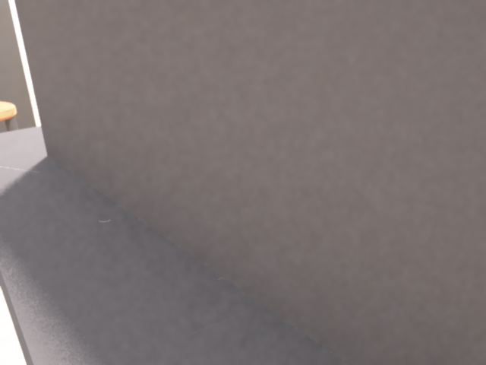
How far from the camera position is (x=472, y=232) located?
0.399ft

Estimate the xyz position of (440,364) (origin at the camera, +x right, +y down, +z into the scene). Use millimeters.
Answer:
(64, 59, 143)

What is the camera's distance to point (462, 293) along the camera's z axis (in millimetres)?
130

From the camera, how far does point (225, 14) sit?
0.17 m

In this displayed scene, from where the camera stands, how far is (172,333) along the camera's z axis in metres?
0.19

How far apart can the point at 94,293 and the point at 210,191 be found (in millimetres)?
77

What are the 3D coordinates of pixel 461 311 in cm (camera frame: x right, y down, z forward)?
(6.5, 3.9, 13.2)

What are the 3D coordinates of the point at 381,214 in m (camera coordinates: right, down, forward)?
(0.045, 0.010, 0.143)

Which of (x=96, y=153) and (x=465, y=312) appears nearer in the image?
(x=465, y=312)

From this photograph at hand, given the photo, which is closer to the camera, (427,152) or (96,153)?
(427,152)

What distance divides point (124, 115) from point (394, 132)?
0.567 feet

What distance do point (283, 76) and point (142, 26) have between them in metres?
0.10

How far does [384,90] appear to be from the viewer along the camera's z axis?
0.13 m

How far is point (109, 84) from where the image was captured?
0.26 m

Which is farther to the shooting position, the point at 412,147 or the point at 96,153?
the point at 96,153

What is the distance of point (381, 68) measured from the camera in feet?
0.42

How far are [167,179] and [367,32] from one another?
144 millimetres

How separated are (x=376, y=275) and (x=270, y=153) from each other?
0.197 ft

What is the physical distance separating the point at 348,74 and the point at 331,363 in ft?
0.37

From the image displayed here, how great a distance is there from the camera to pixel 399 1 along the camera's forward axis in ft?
0.39

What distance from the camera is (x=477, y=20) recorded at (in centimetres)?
10.5
